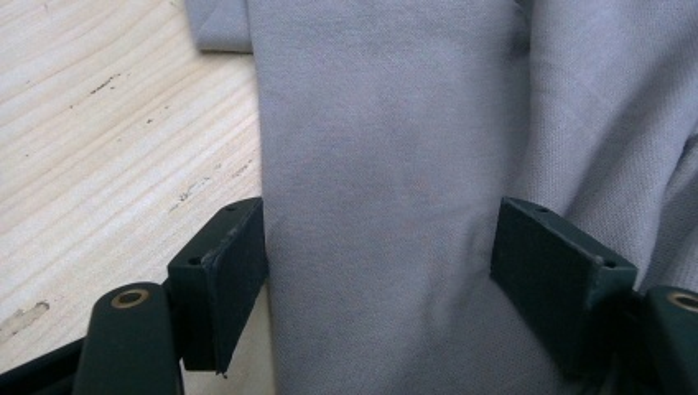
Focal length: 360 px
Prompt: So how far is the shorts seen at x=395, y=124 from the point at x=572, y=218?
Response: 5.4 centimetres

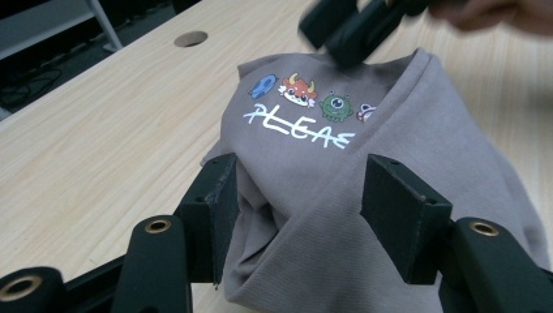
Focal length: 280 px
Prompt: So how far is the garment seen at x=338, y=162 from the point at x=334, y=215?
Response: 2.5 centimetres

